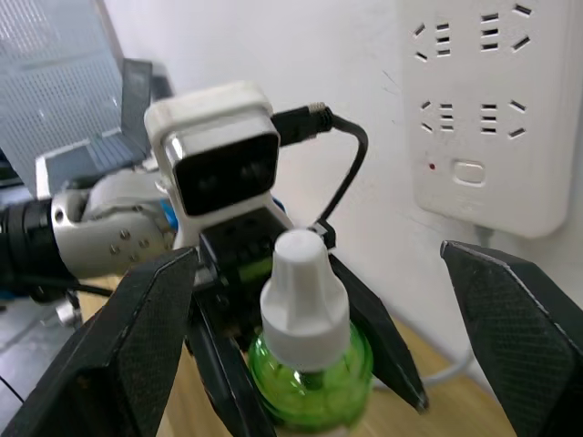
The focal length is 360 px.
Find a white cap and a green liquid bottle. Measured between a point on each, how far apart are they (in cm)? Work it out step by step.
White cap: at (304, 298), depth ≈ 9.7 cm
Green liquid bottle: at (311, 359), depth ≈ 10.5 cm
Offset across the image ≈ 2.0 cm
Depth offset = 10.5 - 9.7 = 0.8 cm
Distance = sqrt(offset across the image^2 + depth offset^2) = sqrt(2.0^2 + 0.8^2) = 2.2 cm
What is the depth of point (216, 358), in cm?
12.6
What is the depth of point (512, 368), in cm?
7.3
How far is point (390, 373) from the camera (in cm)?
12.6
